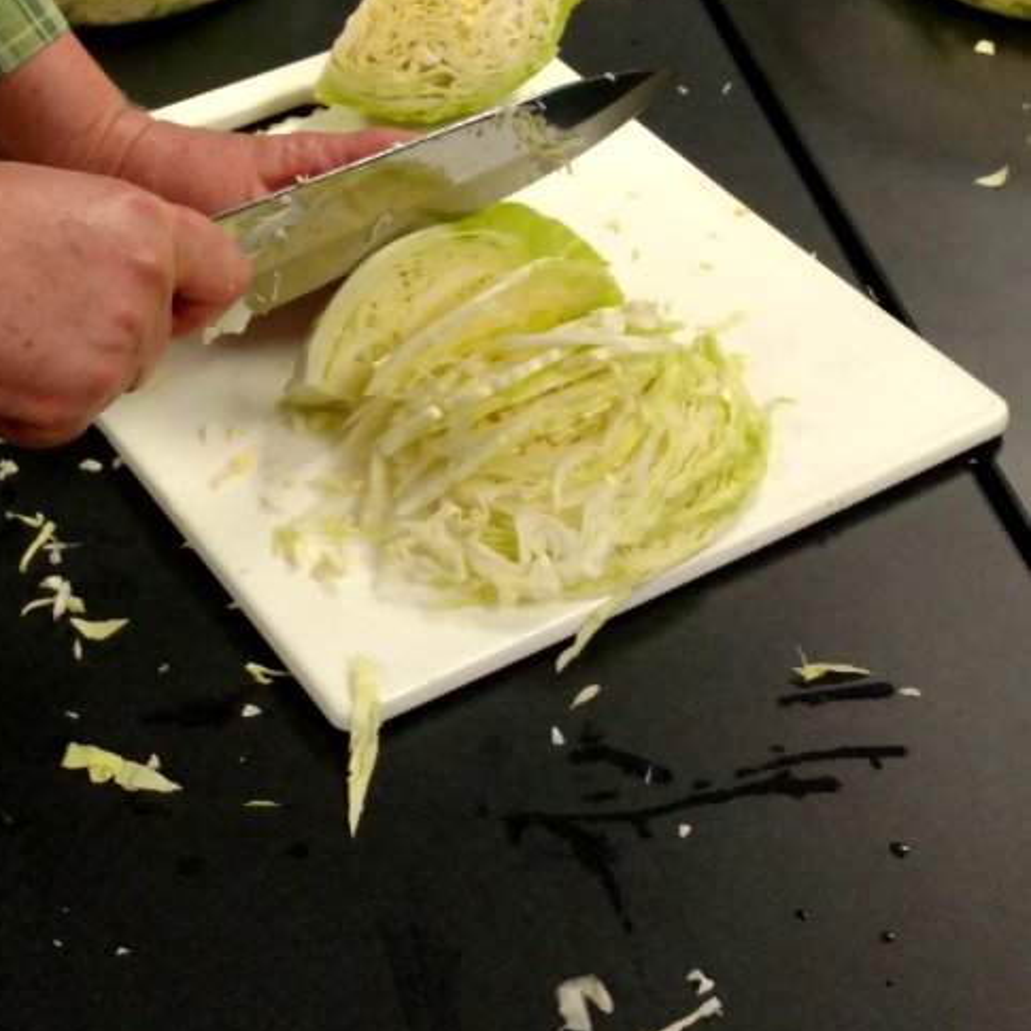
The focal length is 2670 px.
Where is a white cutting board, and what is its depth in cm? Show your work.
Position in the image: (664, 262)
Edge pixels: (160, 498), (913, 332)
Size in the image = sqrt((913 - 160)^2 + (498 - 332)^2) = 771 px
Physical size ≈ 29.9 cm
Depth = focal length * physical size / size in the image = 2670 * 29.9 / 771 = 103.5 cm
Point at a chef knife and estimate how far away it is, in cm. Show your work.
Position in the image: (426, 181)
Edge pixels: (251, 258), (668, 75)
Size in the image = sqrt((668 - 251)^2 + (258 - 75)^2) = 455 px
Physical size ≈ 18.1 cm
Depth = focal length * physical size / size in the image = 2670 * 18.1 / 455 = 106.2 cm
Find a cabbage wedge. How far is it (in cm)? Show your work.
Position in the image: (524, 428)
Edge pixels: (294, 390), (762, 470)
Size in the image = sqrt((762 - 294)^2 + (470 - 390)^2) = 475 px
Physical size ≈ 17.8 cm
Depth = focal length * physical size / size in the image = 2670 * 17.8 / 475 = 100.1 cm
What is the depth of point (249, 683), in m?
0.97
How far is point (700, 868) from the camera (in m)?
0.90
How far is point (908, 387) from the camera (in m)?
1.03
